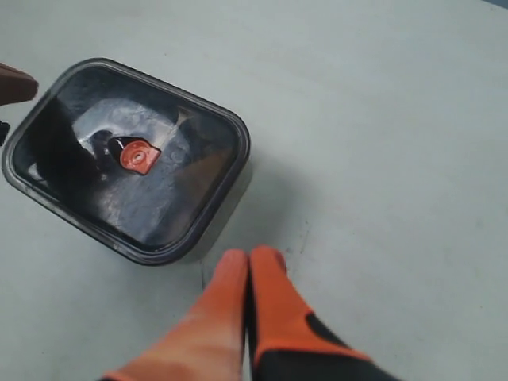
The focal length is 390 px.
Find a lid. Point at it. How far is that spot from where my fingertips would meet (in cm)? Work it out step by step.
Where the fingertips would meet: pixel (250, 277), depth ≈ 12.0 cm
Lid: pixel (135, 159), depth ≈ 35.6 cm
Ahead = object depth - fingertip depth = 35.6 - 12.0 = 23.6 cm
Right of the fingertips ≈ -10.6 cm
Down from the fingertips ≈ -4.5 cm
Straight-line distance = √(ahead² + right² + down²) = √(23.6² + (-10.6)² + (-4.5)²) = 26.3 cm
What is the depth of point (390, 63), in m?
0.416
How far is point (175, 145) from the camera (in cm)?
35.5
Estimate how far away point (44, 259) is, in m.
0.418
